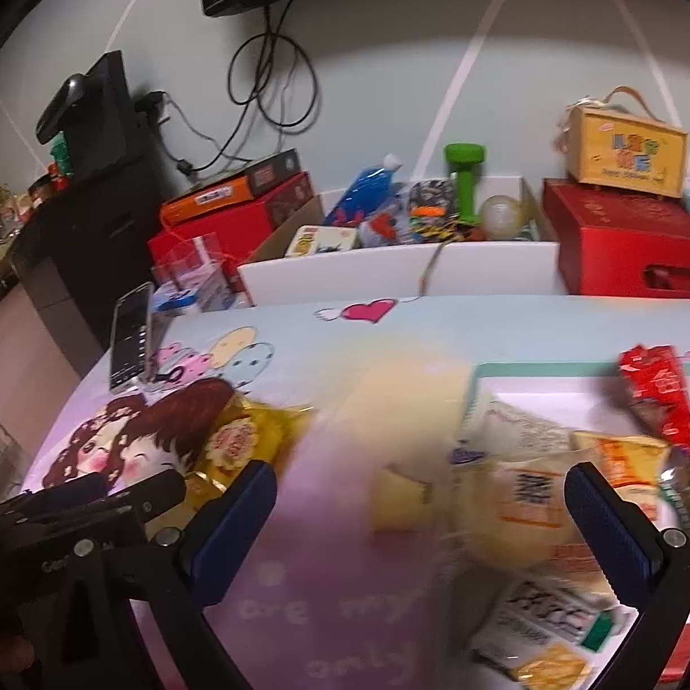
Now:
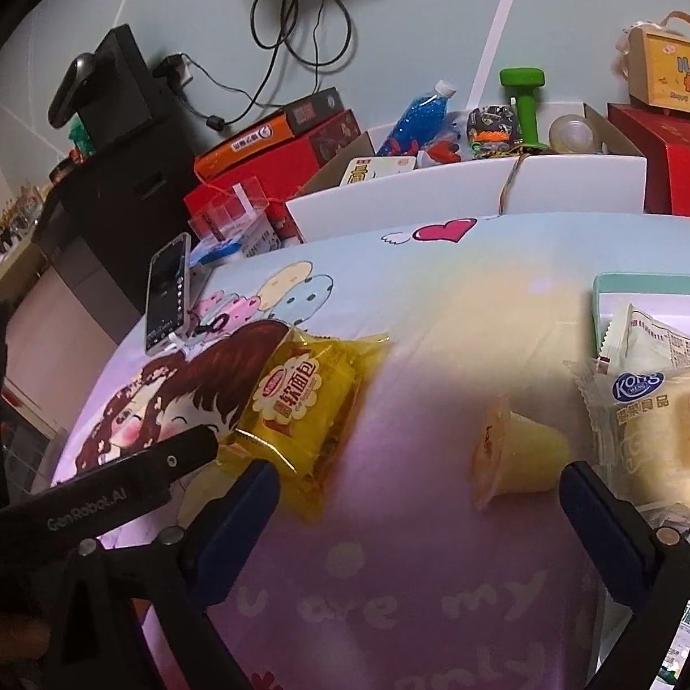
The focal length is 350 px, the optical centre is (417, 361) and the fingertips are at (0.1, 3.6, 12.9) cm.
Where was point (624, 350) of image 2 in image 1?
[480, 432]
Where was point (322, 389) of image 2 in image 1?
[258, 445]
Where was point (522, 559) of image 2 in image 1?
[399, 578]
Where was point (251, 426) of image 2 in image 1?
[204, 470]
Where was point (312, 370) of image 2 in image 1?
[251, 431]
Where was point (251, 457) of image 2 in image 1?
[205, 493]
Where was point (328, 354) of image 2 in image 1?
[262, 418]
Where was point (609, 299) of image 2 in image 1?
[488, 382]
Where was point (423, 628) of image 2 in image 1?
[327, 625]
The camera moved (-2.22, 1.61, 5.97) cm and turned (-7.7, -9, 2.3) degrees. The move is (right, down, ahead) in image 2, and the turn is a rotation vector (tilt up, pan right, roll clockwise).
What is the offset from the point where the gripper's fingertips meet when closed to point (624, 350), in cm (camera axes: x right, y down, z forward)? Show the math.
Match in image 1: (480, 432)
Lens distortion: too large to triangulate
Depth ≈ 13.6 cm
Right of the camera ≈ 9.2 cm
Down from the camera ≈ -0.5 cm
Offset = (right, down, depth) - fingertips = (9.2, -0.5, 13.6) - (0.1, 3.6, 12.9) = (9.1, -4.1, 0.7) cm
Would closing now pinch that exact spot? no
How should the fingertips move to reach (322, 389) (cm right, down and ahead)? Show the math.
Match in image 1: (258, 445)
Lens distortion: too large to triangulate
Depth ≈ 17.3 cm
Right of the camera = (x - centre x) * depth / focal length = (322 - 417) * 17.3 / 350 = -4.7 cm
Down from the camera = (y - centre y) * depth / focal length = (389 - 361) * 17.3 / 350 = 1.4 cm
Offset = (right, down, depth) - fingertips = (-4.7, 1.4, 17.3) - (0.1, 3.6, 12.9) = (-4.8, -2.2, 4.4) cm
Would closing now pinch that exact spot? no
